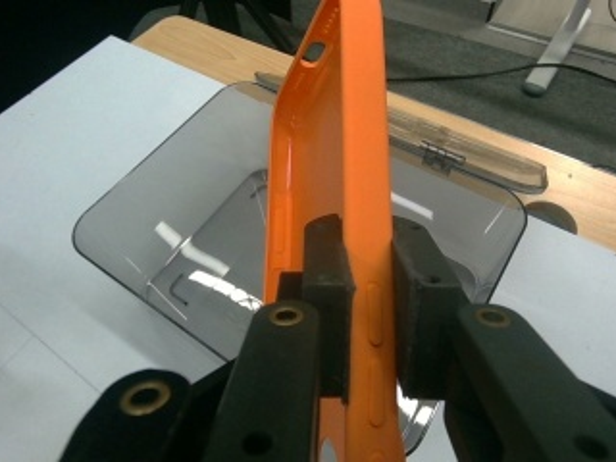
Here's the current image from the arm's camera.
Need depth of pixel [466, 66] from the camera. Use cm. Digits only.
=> 140.8
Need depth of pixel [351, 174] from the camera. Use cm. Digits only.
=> 9.1
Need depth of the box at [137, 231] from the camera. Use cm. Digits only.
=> 30.3
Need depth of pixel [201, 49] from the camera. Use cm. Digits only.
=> 54.8
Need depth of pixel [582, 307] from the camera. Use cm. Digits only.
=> 30.1
